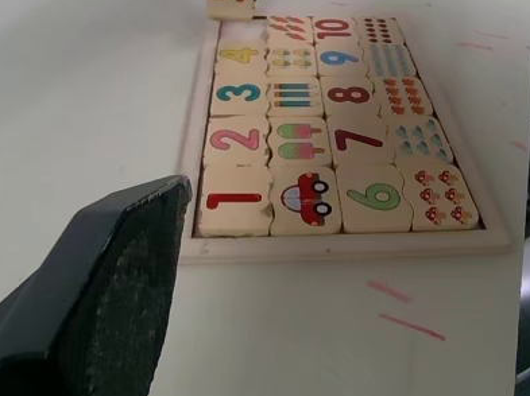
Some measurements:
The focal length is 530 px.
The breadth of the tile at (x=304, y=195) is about 1 inch.
